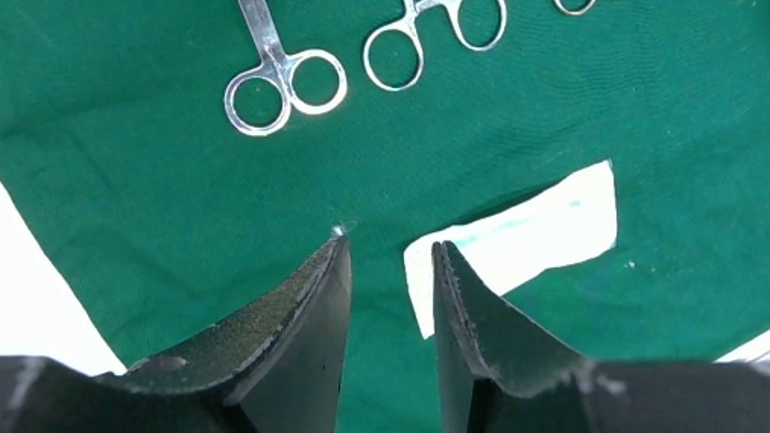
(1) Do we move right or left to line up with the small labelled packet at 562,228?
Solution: That's right.
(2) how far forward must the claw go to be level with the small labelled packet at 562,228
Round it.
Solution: The small labelled packet at 562,228: 11 centimetres.
